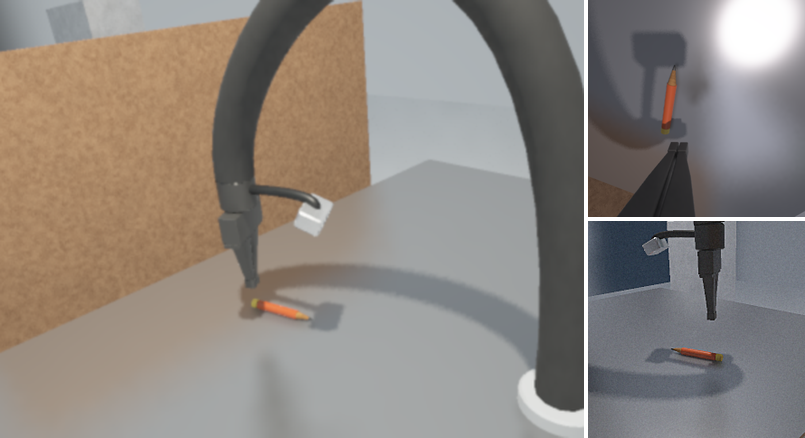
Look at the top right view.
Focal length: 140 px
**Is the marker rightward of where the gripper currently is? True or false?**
False

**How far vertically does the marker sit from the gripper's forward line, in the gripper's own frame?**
Up 34mm

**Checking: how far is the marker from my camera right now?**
205mm

